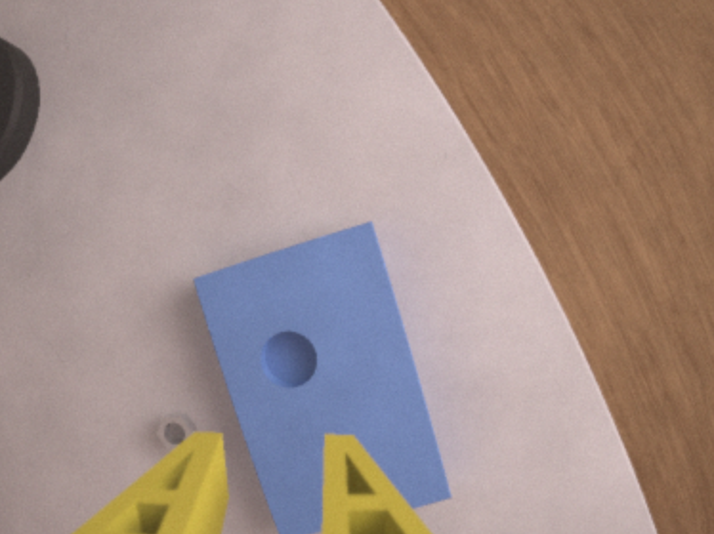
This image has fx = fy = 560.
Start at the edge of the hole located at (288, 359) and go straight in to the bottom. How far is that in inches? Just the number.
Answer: 0.4
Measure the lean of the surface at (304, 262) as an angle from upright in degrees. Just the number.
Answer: 90
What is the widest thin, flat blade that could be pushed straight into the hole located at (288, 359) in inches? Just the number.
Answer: 1.0
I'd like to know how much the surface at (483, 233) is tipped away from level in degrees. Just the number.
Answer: 0
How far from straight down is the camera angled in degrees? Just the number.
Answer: 2
